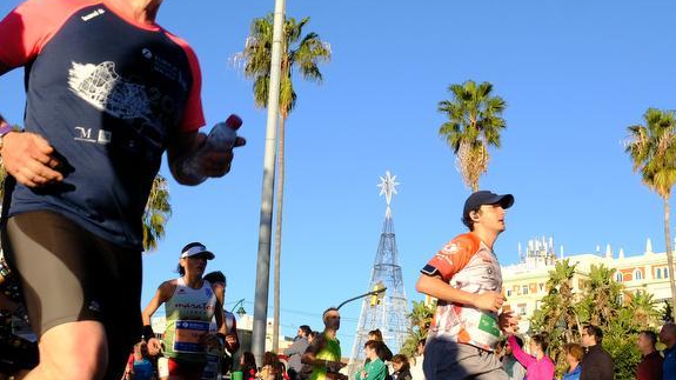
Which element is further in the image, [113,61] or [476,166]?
[476,166]

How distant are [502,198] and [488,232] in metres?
0.25

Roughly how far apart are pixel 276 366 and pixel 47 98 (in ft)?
49.5

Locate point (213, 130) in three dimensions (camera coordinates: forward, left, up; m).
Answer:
(3.07, 0.41, 0.20)

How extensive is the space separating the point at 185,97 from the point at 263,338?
51.8 feet

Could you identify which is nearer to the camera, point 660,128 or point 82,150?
point 82,150

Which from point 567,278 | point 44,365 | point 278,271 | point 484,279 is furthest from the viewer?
point 567,278

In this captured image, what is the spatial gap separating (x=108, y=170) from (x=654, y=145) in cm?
4284

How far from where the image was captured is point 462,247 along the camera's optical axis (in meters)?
5.42

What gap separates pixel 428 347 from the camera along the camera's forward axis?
5.49 m

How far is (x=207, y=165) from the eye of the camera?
3072 millimetres

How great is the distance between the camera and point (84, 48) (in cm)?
269

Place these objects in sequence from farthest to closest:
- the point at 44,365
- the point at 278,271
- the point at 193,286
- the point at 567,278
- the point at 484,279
the point at 567,278, the point at 278,271, the point at 193,286, the point at 484,279, the point at 44,365

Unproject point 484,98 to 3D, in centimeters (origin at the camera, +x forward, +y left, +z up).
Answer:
(3789, -597, 374)

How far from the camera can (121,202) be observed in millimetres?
2581

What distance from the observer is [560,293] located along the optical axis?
5039 cm

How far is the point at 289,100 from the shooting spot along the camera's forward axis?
31.6 metres

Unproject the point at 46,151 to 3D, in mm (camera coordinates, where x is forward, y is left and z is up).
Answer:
(2386, 746, 100)

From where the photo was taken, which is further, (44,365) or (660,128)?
(660,128)

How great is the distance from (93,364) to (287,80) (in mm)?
29443

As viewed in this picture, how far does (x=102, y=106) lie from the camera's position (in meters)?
2.63

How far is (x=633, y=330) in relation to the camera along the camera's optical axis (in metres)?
49.7

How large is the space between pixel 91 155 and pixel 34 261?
0.33m
